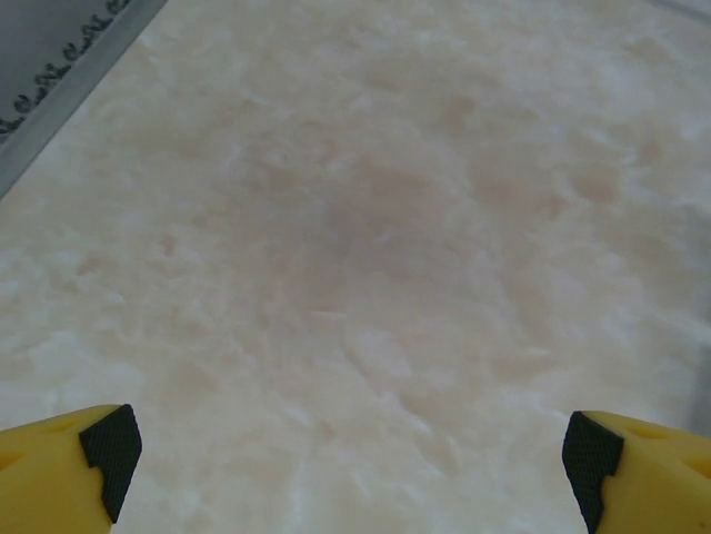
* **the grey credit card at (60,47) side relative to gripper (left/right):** left
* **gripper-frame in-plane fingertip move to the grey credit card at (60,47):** 8.7 inches to the left / 3.2 inches up
